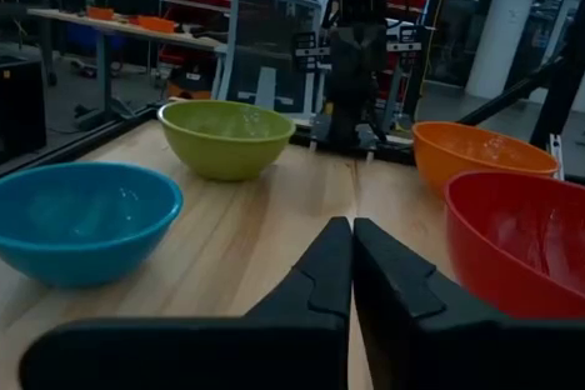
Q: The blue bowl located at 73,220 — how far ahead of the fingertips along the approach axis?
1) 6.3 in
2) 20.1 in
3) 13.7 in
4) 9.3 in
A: 4)
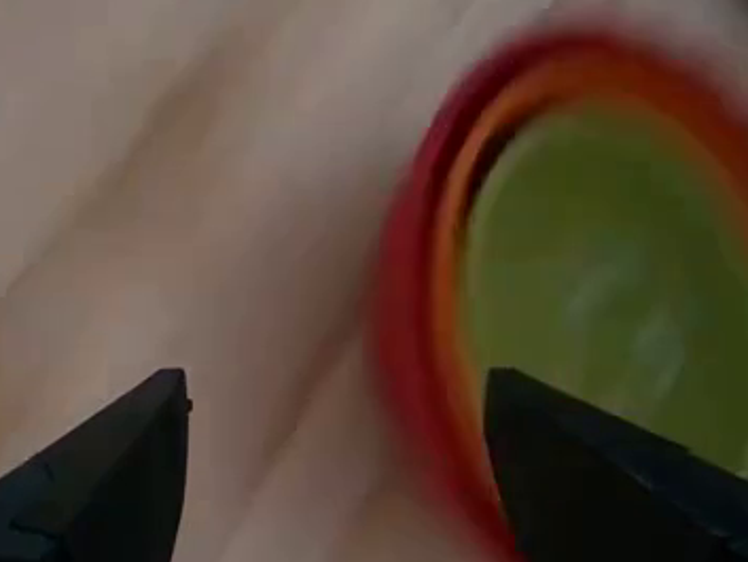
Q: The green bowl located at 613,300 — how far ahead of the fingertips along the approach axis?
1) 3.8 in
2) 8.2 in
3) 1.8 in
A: 2)
